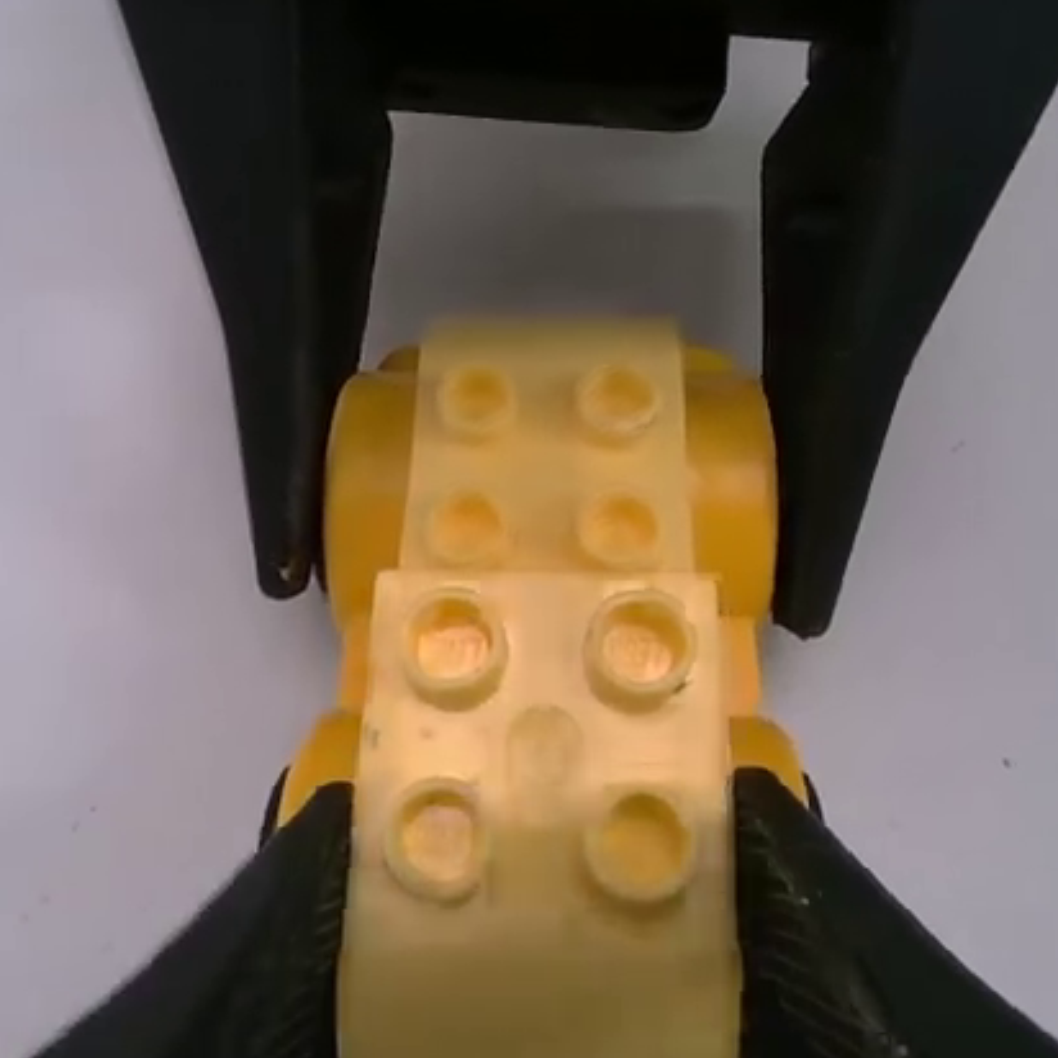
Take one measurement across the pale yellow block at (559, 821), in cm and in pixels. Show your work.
Real span ≈ 3.1 cm
Opposite edges: (355, 821), (728, 821)
Span in the image = 728 - 355 = 373 px
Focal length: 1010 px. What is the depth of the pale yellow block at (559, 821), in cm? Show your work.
Depth = focal length · real span / span in the image = 1010 · 3.1 / 373 = 8.4 cm
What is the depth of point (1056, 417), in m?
0.16
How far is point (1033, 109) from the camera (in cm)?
9.9
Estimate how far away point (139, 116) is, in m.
0.19
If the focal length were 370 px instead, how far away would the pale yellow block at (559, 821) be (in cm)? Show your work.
Depth = focal length · real span / span in the image = 370 · 3.1 / 373 = 3.1 cm
